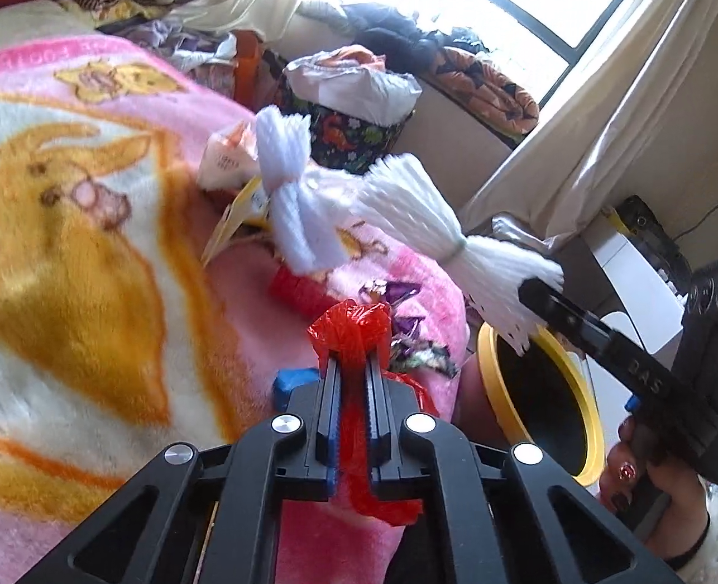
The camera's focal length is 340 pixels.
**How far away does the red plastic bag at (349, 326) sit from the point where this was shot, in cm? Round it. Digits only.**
12

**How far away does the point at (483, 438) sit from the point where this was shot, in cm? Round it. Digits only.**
33

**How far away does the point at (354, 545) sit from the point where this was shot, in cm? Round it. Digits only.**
17

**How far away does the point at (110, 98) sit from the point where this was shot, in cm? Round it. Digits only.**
31

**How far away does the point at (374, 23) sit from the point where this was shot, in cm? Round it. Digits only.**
123

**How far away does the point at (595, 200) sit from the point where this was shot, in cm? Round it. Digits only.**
113

